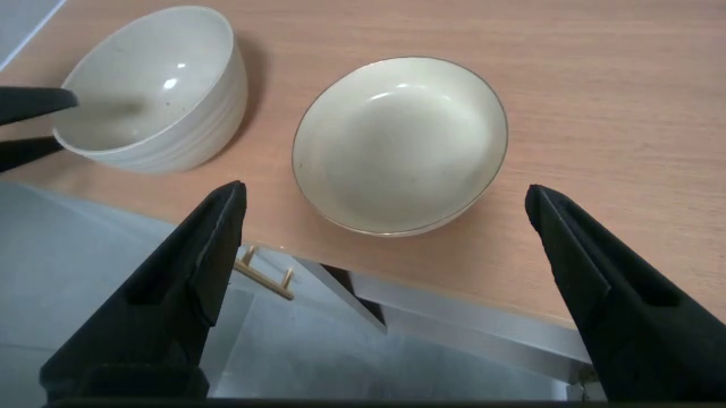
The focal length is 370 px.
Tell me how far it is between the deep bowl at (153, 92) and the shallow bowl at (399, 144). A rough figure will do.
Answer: ~24 centimetres
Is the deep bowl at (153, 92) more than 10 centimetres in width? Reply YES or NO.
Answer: YES
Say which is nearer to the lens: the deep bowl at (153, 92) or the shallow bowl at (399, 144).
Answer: the shallow bowl
